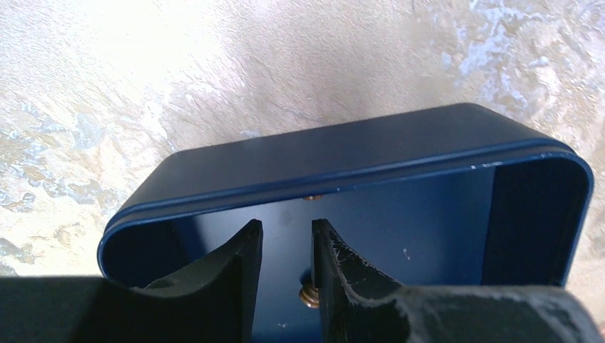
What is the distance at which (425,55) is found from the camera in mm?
141

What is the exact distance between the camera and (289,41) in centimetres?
13.5

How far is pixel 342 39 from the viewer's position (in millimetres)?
136

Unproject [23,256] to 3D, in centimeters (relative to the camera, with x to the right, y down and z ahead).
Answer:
(-16.8, 4.9, 18.0)

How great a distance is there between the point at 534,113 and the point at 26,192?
27.0cm

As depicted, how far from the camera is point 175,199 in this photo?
4.25 inches

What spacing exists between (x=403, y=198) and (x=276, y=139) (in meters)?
0.079

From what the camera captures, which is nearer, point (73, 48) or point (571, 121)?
point (73, 48)

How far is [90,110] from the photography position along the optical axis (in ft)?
0.473

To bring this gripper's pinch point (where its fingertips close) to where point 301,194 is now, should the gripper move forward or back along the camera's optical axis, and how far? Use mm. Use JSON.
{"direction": "back", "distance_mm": 45}

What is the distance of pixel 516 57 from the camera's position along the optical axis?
5.65 inches

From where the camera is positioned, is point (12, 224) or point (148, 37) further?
point (12, 224)

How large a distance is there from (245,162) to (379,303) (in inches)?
3.76

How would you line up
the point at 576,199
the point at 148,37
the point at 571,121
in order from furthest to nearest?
1. the point at 571,121
2. the point at 148,37
3. the point at 576,199

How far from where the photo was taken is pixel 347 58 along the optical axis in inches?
5.50

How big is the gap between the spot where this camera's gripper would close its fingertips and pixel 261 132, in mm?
48

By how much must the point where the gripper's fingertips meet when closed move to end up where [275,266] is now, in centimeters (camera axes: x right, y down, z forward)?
(-1.2, 3.1, 4.1)

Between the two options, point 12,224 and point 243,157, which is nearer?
point 243,157

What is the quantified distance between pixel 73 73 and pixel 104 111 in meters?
0.020

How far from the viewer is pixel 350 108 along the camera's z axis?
15.0 centimetres

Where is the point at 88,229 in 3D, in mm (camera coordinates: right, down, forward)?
(-125, 32, 173)

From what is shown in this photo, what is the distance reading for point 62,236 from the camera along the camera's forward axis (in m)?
0.175

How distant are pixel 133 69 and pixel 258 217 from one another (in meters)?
0.095

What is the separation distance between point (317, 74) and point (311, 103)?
0.014 meters

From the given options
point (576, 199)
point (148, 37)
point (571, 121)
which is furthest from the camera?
point (571, 121)

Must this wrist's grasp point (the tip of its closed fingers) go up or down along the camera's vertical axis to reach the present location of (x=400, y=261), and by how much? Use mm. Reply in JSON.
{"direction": "down", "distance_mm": 29}

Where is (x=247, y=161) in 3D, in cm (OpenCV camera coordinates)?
(-2.5, -0.5, 12.7)
